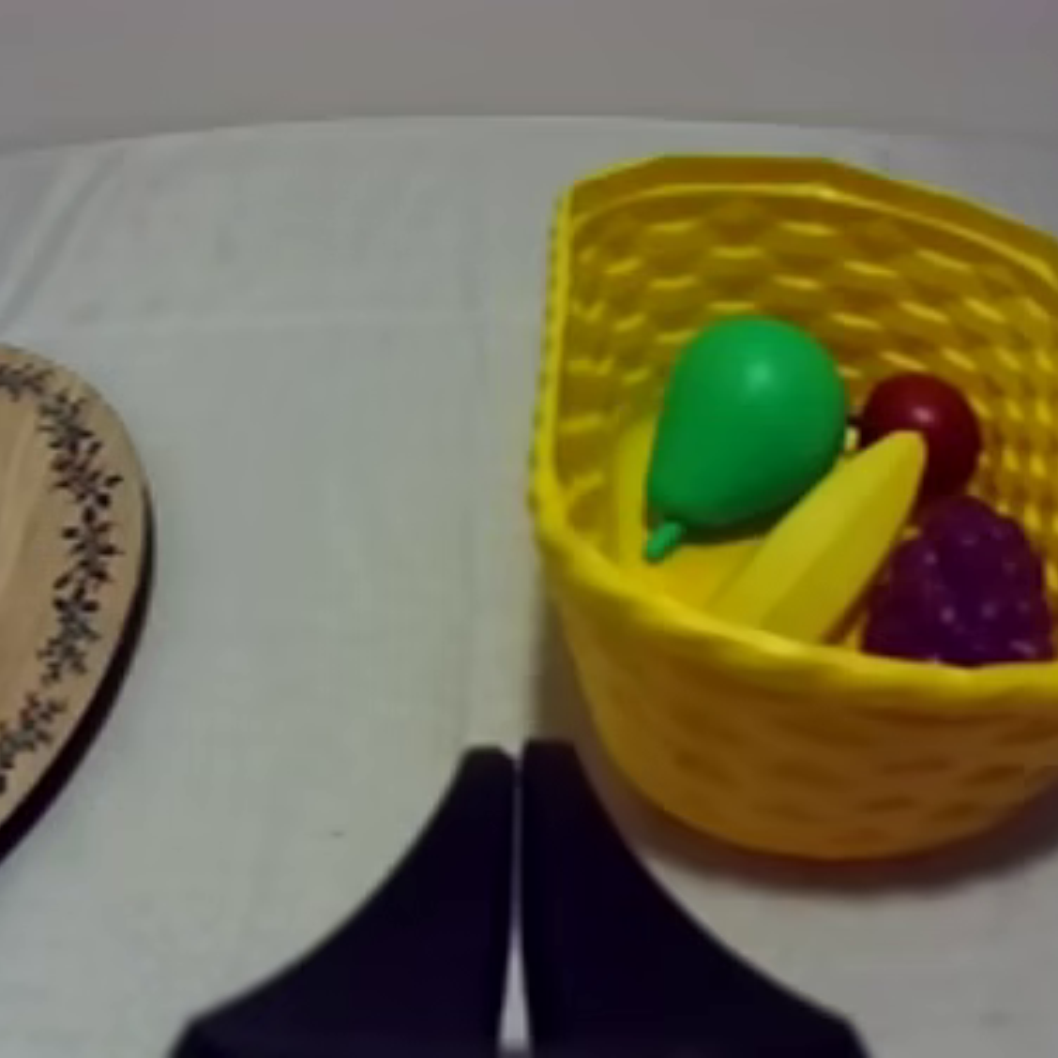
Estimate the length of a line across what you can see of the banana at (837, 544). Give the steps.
Real size ≈ 3.3 cm
Edge pixels: (796, 504), (871, 577)
Size in the image = √((871 − 796)² + (577 − 504)²) = 105 px
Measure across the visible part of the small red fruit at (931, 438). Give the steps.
Real size ≈ 4.6 cm
Edge pixels: (880, 382), (969, 480)
Size in the image = √((969 − 880)² + (480 − 382)²) = 132 px
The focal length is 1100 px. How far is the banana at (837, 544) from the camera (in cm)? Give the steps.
Depth = focal length × real size / size in the image = 1100 × 3.3 / 105 = 34.6 cm
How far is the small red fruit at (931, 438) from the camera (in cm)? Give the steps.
Depth = focal length × real size / size in the image = 1100 × 4.6 / 132 = 38.3 cm
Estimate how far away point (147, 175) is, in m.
0.562
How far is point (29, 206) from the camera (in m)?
0.541
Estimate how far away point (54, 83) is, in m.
0.577
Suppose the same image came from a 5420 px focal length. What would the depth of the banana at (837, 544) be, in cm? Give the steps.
Depth = focal length × real size / size in the image = 5420 × 3.3 / 105 = 170.3 cm
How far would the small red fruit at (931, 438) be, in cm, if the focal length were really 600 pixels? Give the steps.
Depth = focal length × real size / size in the image = 600 × 4.6 / 132 = 20.9 cm
